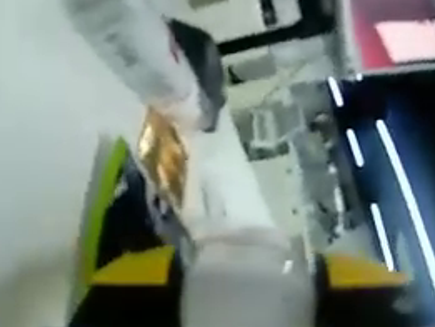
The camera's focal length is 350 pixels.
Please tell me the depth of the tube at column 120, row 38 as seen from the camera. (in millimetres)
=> 143 mm
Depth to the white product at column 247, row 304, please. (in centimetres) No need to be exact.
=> 9 cm
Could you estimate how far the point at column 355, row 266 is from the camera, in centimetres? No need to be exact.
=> 10 cm
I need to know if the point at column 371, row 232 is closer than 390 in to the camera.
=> Yep
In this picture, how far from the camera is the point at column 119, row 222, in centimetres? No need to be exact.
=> 15 cm
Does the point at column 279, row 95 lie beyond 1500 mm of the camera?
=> Yep
